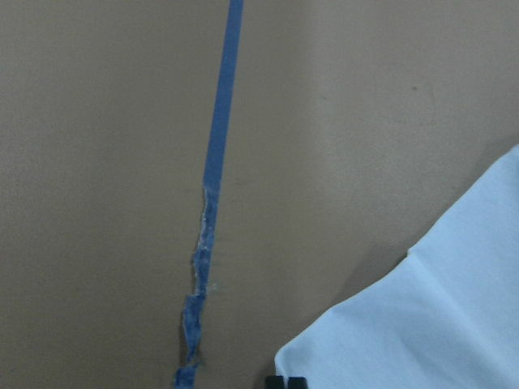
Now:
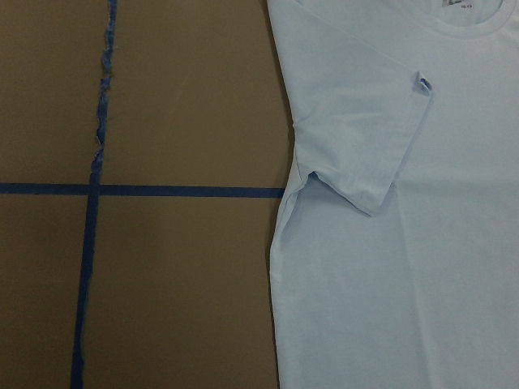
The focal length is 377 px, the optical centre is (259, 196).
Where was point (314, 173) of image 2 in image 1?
out of view
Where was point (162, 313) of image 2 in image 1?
out of view
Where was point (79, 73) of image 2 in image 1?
out of view
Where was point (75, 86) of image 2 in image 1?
out of view
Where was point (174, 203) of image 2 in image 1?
out of view
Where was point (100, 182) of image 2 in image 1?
out of view
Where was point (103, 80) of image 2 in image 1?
out of view
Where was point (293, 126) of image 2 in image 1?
out of view
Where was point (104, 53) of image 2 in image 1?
out of view
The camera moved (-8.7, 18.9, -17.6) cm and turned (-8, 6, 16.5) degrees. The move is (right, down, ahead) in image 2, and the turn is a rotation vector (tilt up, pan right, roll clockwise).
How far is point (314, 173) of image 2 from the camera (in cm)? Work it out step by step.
Match in image 1: out of view, so can't triangulate
Estimated depth ~ 37.5 cm
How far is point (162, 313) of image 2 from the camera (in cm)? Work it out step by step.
Match in image 1: out of view, so can't triangulate
Estimated depth ~ 32.4 cm
